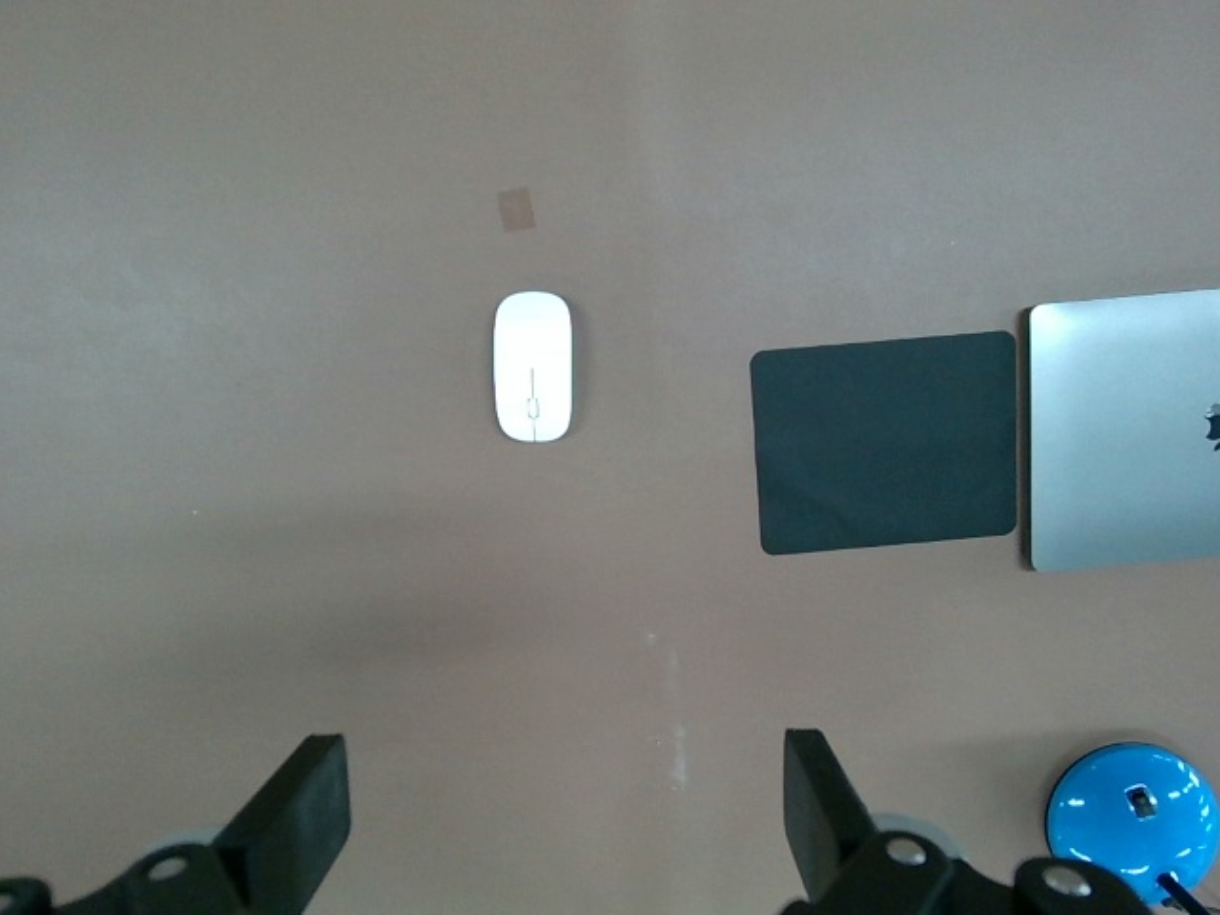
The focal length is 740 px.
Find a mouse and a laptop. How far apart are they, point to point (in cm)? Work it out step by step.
Mouse: at (530, 338), depth ~ 54.8 cm
Laptop: at (1125, 370), depth ~ 57.0 cm
Difference across the image ~ 46.0 cm
Depth difference = 57.0 - 54.8 = 2.2 cm
Distance = sqrt(difference across the image**2 + depth difference**2) = sqrt(46.0**2 + 2.2**2) = 46.1 cm
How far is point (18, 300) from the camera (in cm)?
55.6
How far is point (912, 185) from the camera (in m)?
0.552
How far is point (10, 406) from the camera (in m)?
0.567
